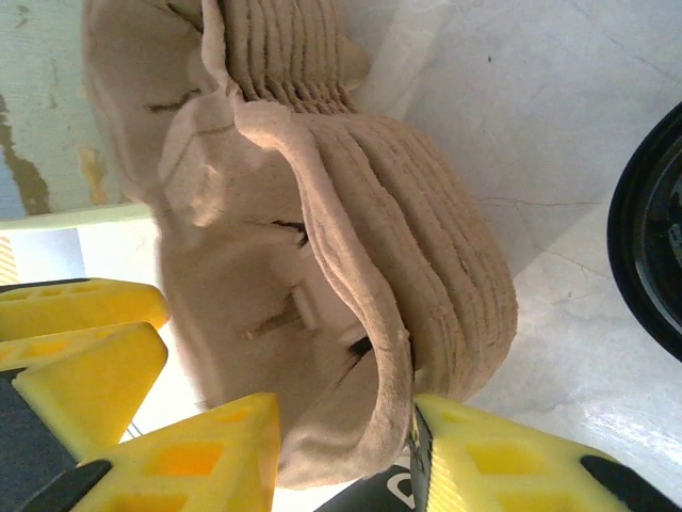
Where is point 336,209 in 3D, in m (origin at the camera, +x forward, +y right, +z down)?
(0.092, 0.000, -0.010)

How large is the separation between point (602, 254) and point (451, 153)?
6.7cm

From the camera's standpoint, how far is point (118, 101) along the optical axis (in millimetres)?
178

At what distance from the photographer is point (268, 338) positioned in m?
0.160

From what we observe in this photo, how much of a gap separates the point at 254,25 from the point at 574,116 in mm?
108

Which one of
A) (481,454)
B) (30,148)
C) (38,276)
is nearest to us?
(481,454)

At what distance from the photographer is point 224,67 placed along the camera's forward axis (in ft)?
0.418

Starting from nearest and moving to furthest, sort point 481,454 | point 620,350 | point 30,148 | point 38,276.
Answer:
point 481,454 → point 620,350 → point 30,148 → point 38,276

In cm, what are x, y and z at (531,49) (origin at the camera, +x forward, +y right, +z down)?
(14.1, 6.6, -7.0)

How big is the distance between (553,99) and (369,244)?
0.308ft

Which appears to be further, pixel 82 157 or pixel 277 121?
pixel 82 157

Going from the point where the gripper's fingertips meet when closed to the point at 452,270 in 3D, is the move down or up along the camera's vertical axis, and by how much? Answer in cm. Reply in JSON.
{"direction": "up", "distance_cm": 3.2}

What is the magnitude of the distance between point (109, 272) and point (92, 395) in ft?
1.612

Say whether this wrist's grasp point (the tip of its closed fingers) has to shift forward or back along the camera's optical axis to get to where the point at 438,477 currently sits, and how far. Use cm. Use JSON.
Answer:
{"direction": "back", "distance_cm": 2.6}

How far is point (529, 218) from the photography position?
0.154 meters

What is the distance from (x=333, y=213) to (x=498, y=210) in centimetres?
9.5

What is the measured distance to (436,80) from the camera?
167 millimetres

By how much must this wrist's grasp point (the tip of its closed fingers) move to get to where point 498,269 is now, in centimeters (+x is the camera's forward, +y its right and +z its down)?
(1.9, 4.2, -3.2)

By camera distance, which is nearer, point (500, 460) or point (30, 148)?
point (500, 460)

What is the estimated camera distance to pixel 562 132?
5.51 inches

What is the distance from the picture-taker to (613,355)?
144mm

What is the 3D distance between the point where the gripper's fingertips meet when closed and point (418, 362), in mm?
21

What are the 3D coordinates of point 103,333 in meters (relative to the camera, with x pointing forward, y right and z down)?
(0.122, -0.068, 0.022)

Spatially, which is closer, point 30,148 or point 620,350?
point 620,350

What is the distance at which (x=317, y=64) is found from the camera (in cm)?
15.1

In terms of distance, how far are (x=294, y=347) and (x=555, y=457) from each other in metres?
0.108

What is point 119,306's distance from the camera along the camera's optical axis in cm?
16.2
